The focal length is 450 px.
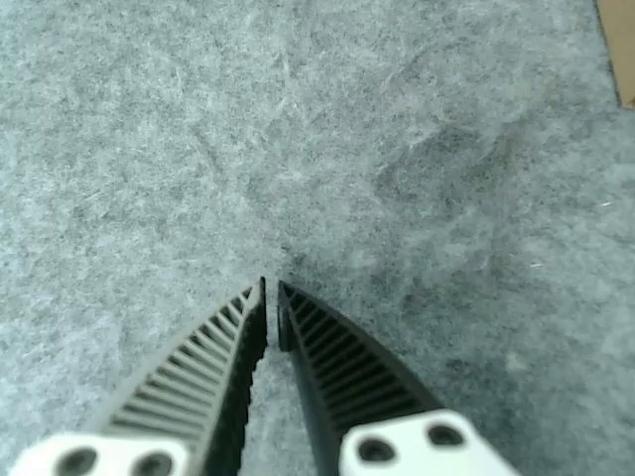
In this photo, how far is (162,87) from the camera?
0.529 feet

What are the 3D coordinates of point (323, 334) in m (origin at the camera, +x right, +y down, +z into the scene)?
(0.002, 0.022, 0.109)

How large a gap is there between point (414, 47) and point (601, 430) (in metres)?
0.137

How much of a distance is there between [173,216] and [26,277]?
0.174ft

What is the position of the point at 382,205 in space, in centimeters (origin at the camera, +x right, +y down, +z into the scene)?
(2.2, -1.2, 14.8)

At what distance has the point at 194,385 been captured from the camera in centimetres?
9.0

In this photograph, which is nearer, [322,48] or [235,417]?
[235,417]

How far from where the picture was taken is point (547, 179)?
14.7 cm

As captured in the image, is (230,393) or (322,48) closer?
(230,393)

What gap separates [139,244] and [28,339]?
4.7 cm

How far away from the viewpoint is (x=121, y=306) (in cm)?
14.6

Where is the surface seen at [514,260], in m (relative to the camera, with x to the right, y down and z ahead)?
(0.063, 0.006, 0.142)

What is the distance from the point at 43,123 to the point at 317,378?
0.455ft

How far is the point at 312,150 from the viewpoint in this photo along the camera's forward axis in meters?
0.153

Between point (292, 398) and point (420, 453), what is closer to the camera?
point (420, 453)

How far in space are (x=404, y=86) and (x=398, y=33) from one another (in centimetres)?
2.1

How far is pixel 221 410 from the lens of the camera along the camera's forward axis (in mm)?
84

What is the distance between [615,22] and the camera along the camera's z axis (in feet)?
0.500

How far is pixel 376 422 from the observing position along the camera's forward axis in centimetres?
8.1

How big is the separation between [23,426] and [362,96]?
0.155 m

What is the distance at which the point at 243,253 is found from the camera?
0.483 ft
